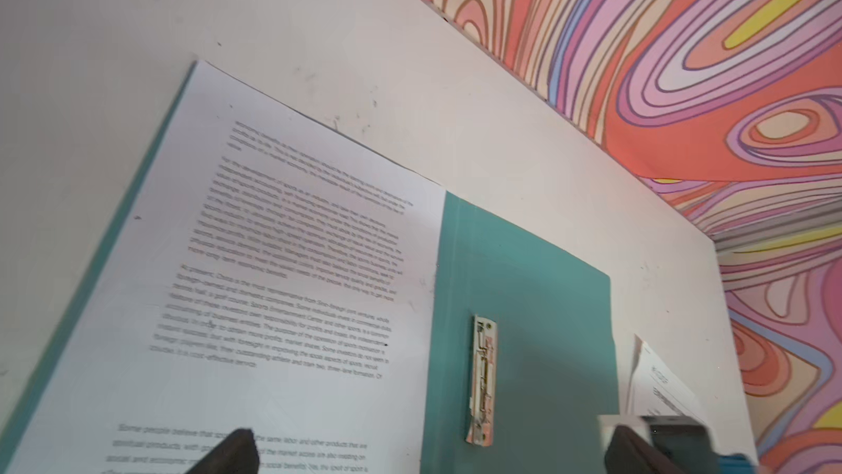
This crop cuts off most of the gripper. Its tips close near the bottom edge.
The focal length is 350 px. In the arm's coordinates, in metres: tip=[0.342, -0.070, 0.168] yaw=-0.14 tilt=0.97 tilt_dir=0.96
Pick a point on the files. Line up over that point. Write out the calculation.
Files: pixel (301, 279)
Going straight down, the gripper lands at: (280, 421)
Error right in the image ~ 0.003 m
Error up in the image ~ 0.084 m
Image right, in the arm's axes = (cos(yaw), sin(yaw)) = (cos(-0.14), sin(-0.14)) = (0.990, -0.140)
Image up, in the arm's axes = (-sin(yaw), cos(yaw)) = (0.140, 0.990)
Move = error right * image right + error up * image up = 0.003 * (0.990, -0.140) + 0.084 * (0.140, 0.990) = (0.015, 0.083) m
New position = tip + move = (0.342, -0.070) + (0.015, 0.083) = (0.357, 0.013) m
Distance to move = sqrt(0.015**2 + 0.083**2) = 0.084 m
Lined up already (within 0.02 m)? 0.084 >= 0.02, so no
